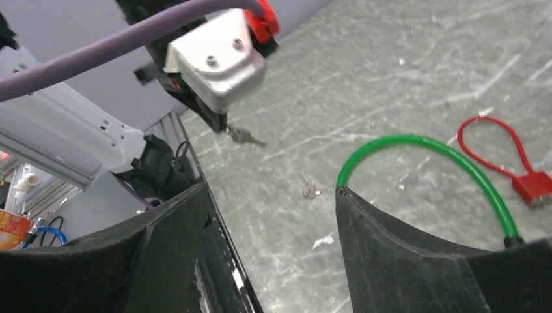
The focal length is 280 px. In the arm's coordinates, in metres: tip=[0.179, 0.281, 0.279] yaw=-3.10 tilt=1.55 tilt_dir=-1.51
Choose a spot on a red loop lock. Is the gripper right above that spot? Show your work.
Red loop lock: pixel (265, 25)
Spot straight below the gripper: (366, 296)
Offset right in the picture ≈ 0.014 m, after correcting for the viewing angle (in raw pixels, the point is left of the landing spot)
Offset up in the picture ≈ 0.088 m
Picture right, in the arm's axes = (cos(yaw), sin(yaw)) = (cos(-3.10), sin(-3.10)) = (-0.999, -0.042)
Picture up, in the arm's axes = (-sin(yaw), cos(yaw)) = (0.042, -0.999)
Move = offset right × picture right + offset up × picture up = 0.014 × (-0.999, -0.042) + 0.088 × (0.042, -0.999) = (-0.010, -0.088) m
New position = tip + move = (0.179, 0.281) + (-0.010, -0.088) = (0.169, 0.193) m
Distance to move = √((-0.010)² + (-0.088)²) = 0.089 m
Lined up (within 0.02 m)? 0.089 ≥ 0.02, so no
